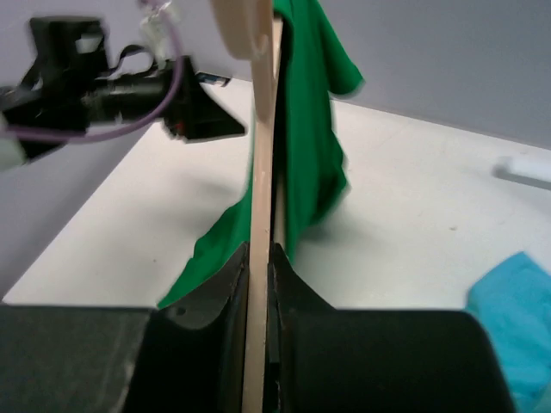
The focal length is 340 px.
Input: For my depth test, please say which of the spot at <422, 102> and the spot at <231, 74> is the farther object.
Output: The spot at <231, 74>.
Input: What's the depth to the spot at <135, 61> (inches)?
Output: Approximately 30.5 in.
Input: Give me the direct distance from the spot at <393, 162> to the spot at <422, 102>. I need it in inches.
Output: Approximately 5.2 in.
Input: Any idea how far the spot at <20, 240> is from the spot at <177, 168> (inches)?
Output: Approximately 14.0 in.
